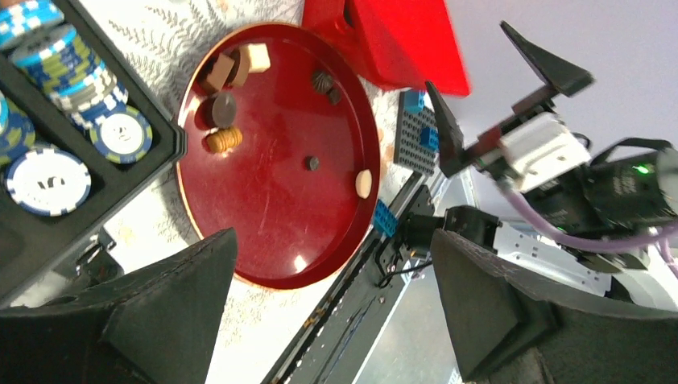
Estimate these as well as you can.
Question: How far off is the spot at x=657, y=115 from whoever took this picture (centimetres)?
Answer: It's about 58.8 centimetres away.

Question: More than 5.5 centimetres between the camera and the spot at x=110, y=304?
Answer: yes

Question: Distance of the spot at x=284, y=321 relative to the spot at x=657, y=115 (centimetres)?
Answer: It's about 69.9 centimetres.

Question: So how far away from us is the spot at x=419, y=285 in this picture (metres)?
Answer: It's about 0.667 metres away.

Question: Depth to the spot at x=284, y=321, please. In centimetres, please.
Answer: I'd estimate 41.9 centimetres.

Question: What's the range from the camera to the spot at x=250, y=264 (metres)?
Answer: Maybe 0.377 metres.

